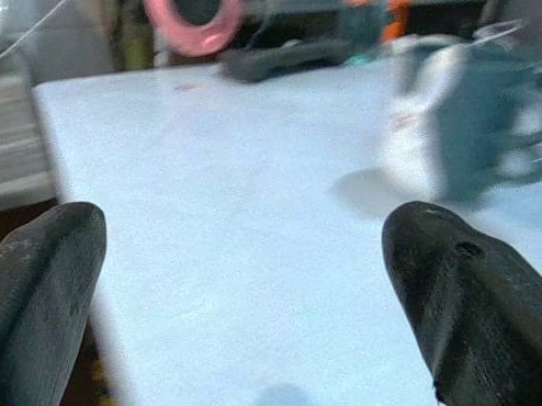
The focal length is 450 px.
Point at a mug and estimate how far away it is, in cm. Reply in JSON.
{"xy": [451, 136], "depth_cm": 26.9}
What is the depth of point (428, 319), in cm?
8.3
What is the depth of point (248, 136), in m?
0.43
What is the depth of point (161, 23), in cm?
63.4
